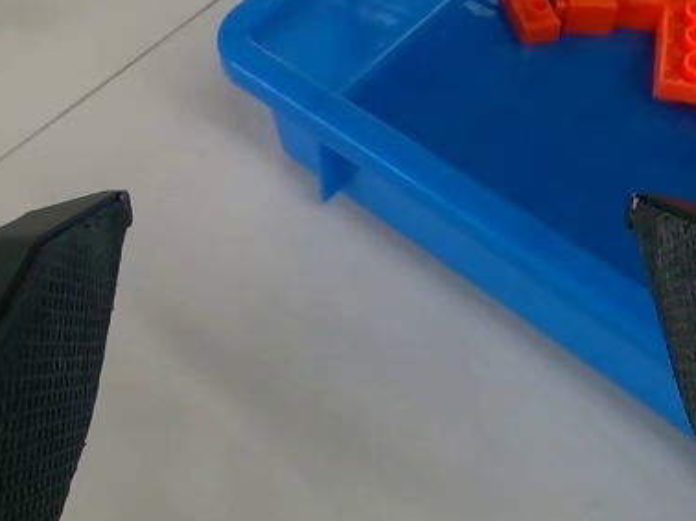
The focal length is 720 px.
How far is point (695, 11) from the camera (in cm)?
27.1
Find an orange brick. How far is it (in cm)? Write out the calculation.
Location: (527, 10)
Opposite edges: (509, 21), (550, 0)
Span in pixels = sqrt((550 - 509)**2 + (21 - 0)**2) = 46 px
Actual span ~ 1.7 cm
Depth = focal length * actual span / span in pixels = 720 * 1.7 / 46 = 26.6 cm
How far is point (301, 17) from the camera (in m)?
0.24
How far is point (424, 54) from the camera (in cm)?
28.0
